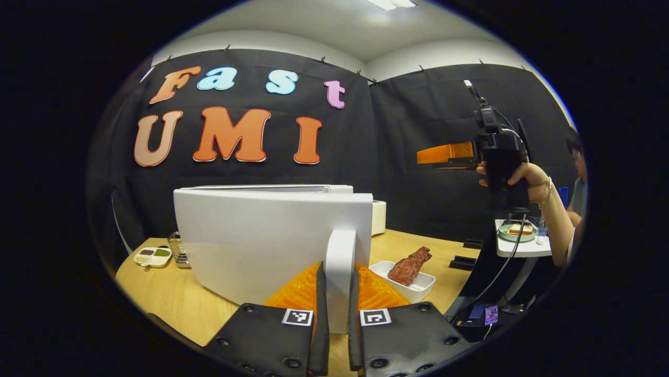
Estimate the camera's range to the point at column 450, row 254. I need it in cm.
41.3 cm
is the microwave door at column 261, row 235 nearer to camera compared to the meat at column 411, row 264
yes
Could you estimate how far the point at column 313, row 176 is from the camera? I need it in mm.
923 mm
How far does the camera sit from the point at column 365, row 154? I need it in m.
1.120 m
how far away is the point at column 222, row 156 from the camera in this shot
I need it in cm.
64.3 cm
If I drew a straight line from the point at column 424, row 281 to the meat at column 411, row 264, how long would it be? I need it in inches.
2.4 in
